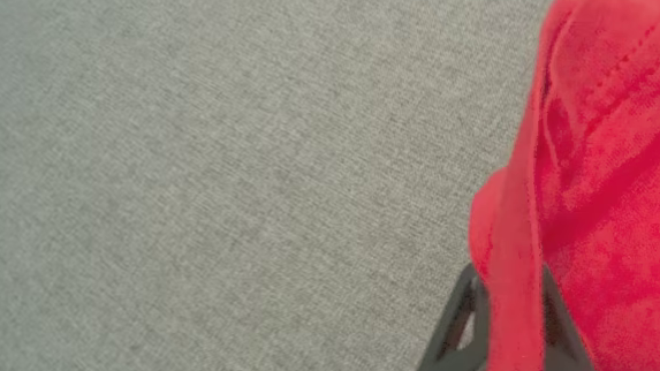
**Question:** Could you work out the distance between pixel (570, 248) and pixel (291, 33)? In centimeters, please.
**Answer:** 13.6 centimetres.

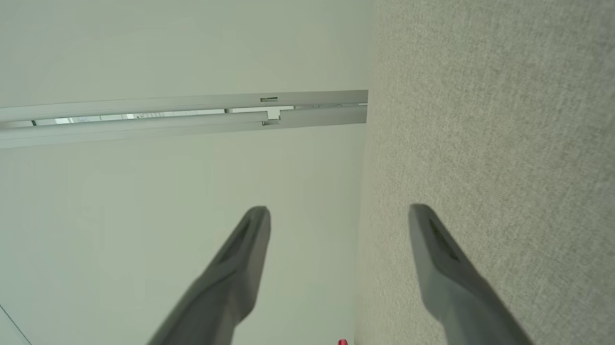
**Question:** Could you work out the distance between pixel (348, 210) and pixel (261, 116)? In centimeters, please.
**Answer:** 29.7 centimetres.

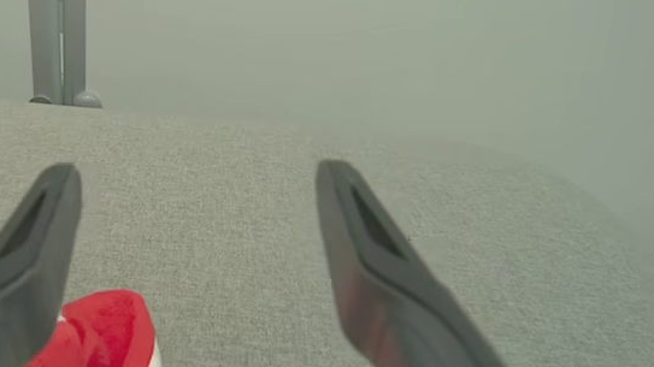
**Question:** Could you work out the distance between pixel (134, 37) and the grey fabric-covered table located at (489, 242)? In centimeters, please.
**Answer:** 48.2 centimetres.

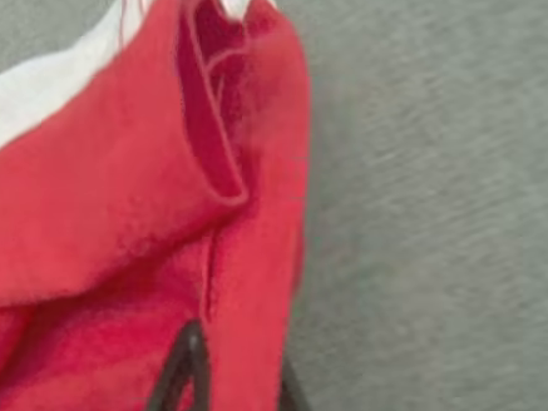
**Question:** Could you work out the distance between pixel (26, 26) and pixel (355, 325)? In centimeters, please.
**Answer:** 13.8 centimetres.

